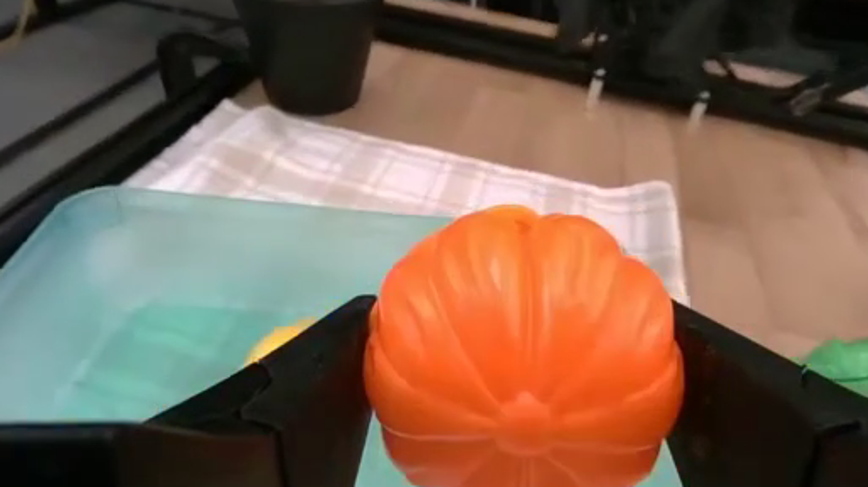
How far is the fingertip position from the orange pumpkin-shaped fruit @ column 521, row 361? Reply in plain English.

Estimated at 39 mm.

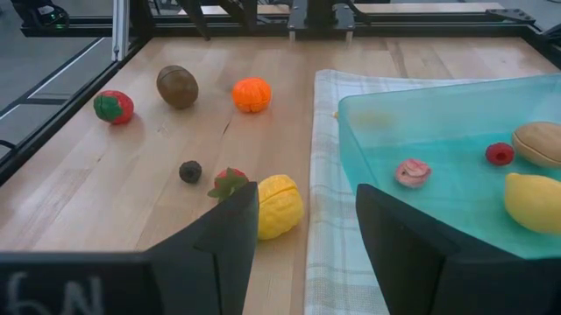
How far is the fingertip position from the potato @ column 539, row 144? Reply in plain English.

Estimated at 293 mm.

